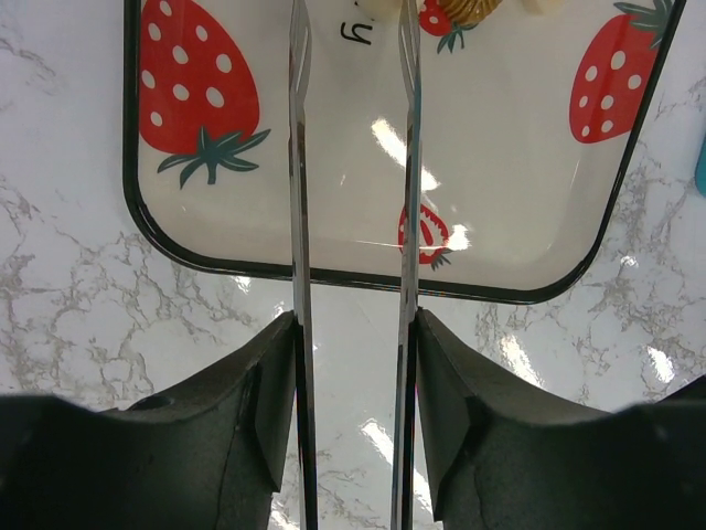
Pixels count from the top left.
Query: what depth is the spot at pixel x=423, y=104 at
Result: 229 mm.
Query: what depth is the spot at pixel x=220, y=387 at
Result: 83 mm.
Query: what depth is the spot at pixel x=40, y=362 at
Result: 245 mm.
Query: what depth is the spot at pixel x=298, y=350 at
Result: 139 mm.
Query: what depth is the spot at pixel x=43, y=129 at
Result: 208 mm.
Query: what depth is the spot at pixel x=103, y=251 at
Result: 231 mm.
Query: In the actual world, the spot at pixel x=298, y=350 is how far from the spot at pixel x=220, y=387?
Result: 56 mm.
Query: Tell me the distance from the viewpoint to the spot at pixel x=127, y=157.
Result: 202 mm.
